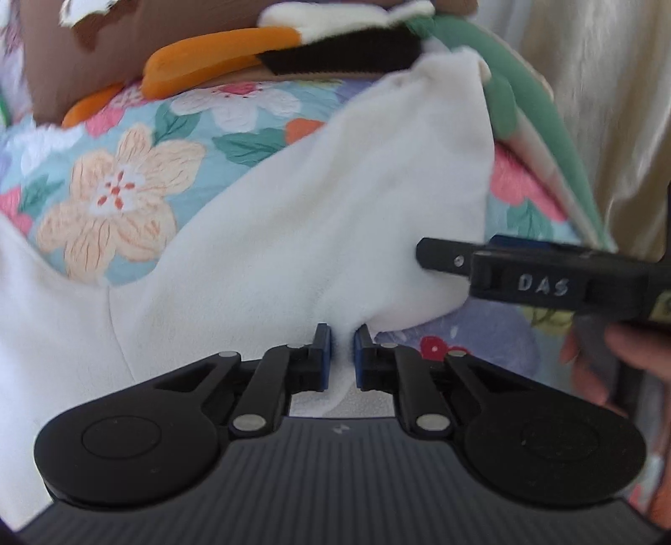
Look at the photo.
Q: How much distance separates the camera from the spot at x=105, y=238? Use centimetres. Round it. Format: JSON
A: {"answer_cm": 19}
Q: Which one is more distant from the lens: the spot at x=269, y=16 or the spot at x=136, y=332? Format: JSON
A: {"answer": "spot at x=269, y=16"}
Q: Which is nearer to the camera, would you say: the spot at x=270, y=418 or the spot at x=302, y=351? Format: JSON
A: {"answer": "spot at x=270, y=418"}
